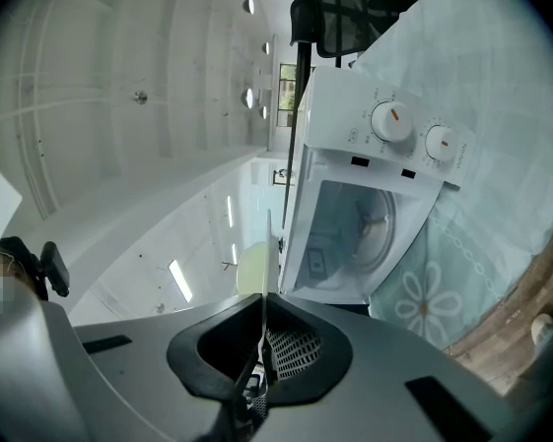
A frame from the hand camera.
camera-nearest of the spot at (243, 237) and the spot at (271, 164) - the spot at (271, 164)
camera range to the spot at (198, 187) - 178 centimeters
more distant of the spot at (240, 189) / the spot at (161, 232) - the spot at (240, 189)
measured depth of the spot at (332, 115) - 12 centimeters
